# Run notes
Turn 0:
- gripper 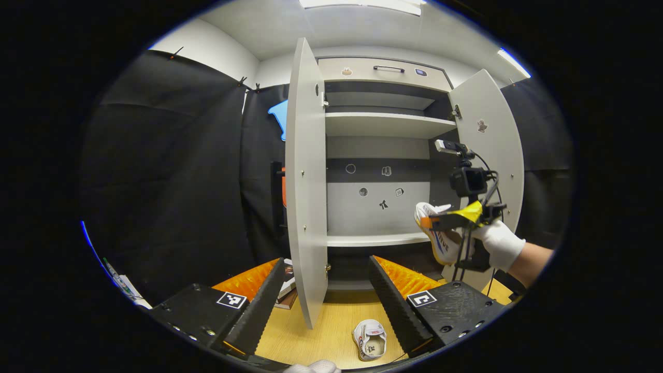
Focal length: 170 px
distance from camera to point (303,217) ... 24 cm
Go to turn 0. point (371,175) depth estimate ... 68 cm
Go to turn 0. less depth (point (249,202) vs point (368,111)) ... Point (368,111)
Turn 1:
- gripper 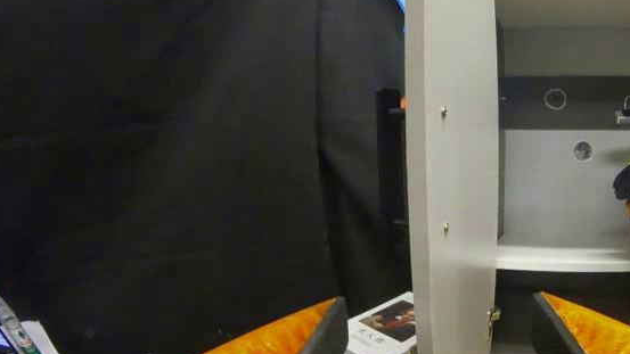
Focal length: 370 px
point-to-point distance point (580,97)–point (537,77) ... 9 cm
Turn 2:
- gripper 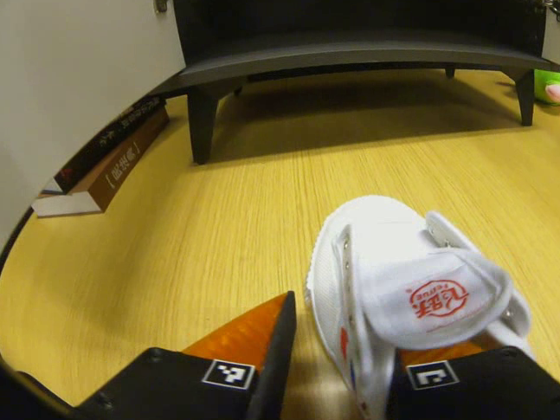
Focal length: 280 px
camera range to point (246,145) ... 32 cm
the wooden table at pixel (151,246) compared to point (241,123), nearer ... The wooden table at pixel (151,246)
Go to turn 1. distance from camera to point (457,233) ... 26 cm
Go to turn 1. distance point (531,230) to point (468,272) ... 42 cm
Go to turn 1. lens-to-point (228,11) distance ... 80 cm
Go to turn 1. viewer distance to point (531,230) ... 61 cm
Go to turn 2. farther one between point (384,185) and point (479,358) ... Point (384,185)
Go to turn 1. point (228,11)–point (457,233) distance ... 80 cm
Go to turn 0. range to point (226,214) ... 75 cm
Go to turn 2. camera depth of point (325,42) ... 24 cm
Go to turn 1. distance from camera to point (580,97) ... 51 cm
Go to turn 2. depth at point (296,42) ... 25 cm
